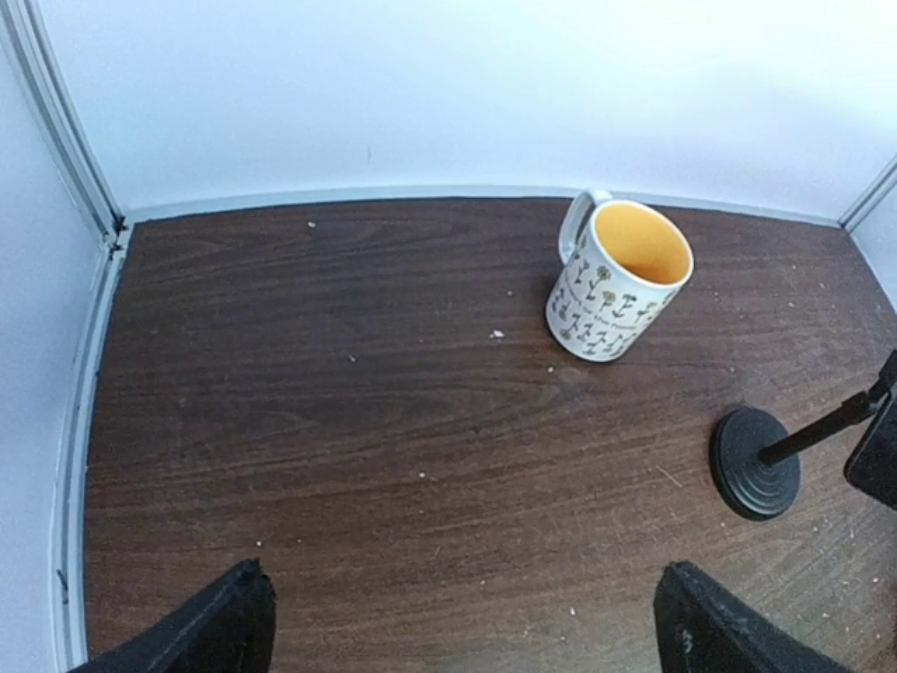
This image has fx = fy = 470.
**Should a helper move the mug left or right, as seen here, to put it in line with the gripper?
1. left
2. right**
1.

**What 3D move in camera directions (left/right, up/down, forward/back) takes the black stand at 754,463 to the position of the mug at 624,272?
1. 0.156 m left / 0.157 m down / 0.056 m back
2. 0.156 m left / 0.157 m up / 0.056 m back
3. 0.156 m right / 0.157 m down / 0.056 m back
4. 0.156 m right / 0.157 m up / 0.056 m back**
2.

